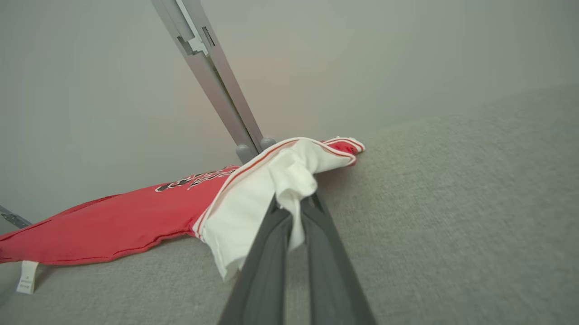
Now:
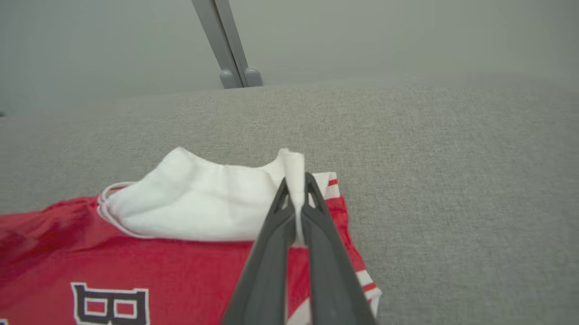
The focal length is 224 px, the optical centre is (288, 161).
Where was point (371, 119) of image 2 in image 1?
[446, 175]
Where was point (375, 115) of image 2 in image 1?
[448, 168]
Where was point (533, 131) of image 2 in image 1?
out of view
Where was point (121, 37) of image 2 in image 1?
[142, 133]
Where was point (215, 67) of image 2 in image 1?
[231, 144]
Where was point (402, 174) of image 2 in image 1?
[536, 247]
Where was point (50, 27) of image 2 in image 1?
[75, 134]
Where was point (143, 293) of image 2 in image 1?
out of view
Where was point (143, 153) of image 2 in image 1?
[164, 266]
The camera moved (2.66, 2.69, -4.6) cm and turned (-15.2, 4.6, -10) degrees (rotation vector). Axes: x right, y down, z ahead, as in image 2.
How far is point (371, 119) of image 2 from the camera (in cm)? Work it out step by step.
In image 1: (446, 175)
Lens distortion: small
Corrected for the turn = (446, 175) rotated by (15.2, -4.6, 10) degrees = (421, 141)
Shift in x = 421 − 371 = 50 px
Pixels from centre = 421 − 288 = 133 px
Depth = (focal length × move right − pixels from centre × move ahead) ÷ shift = (224 × 2.66 − 133 × (-4.6)) ÷ 50 = (595.84 − (-611.8)) ÷ 50 = 1207.64 ÷ 50 = 24.2 cm
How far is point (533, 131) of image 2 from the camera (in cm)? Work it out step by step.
In image 1: out of view, so can't triangulate
Depth by eye ≈ 20.5 cm
